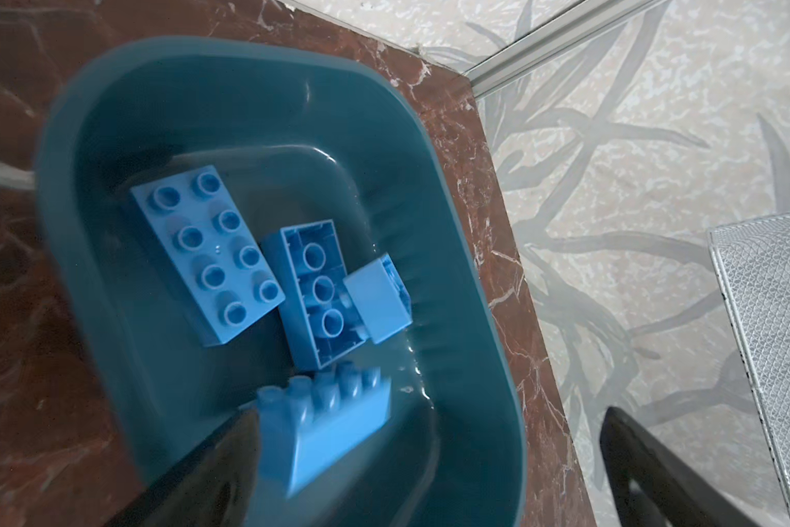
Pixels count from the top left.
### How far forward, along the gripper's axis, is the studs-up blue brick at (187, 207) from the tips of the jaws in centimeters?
6.4 cm

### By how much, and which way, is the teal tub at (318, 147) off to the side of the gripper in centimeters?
left: 6.3 cm

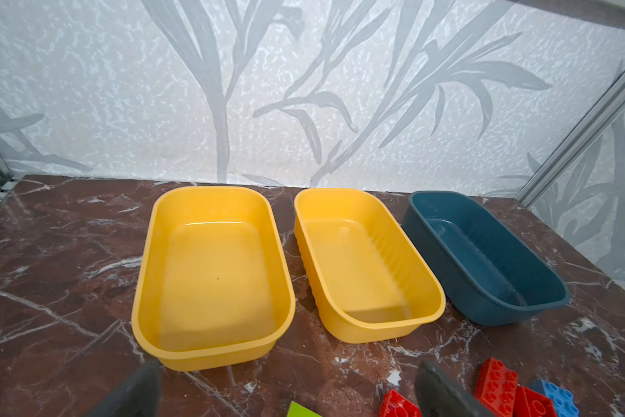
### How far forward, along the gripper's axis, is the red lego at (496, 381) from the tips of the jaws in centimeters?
13.5 cm

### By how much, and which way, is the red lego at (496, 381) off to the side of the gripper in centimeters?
right: 25.2 cm

